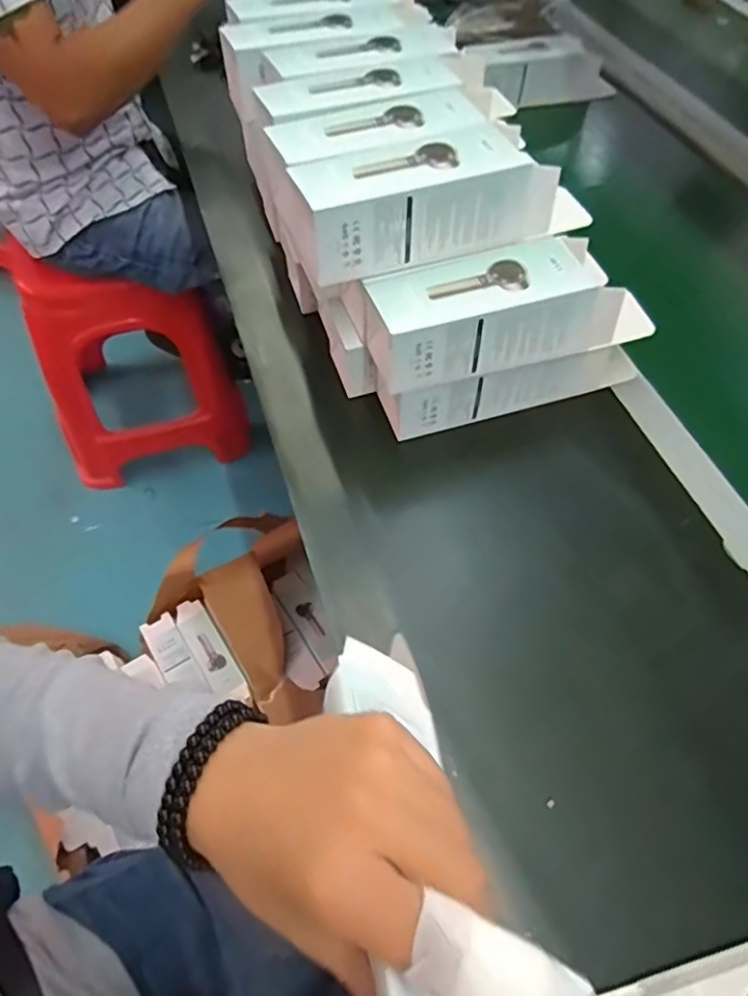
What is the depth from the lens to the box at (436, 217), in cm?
44.7
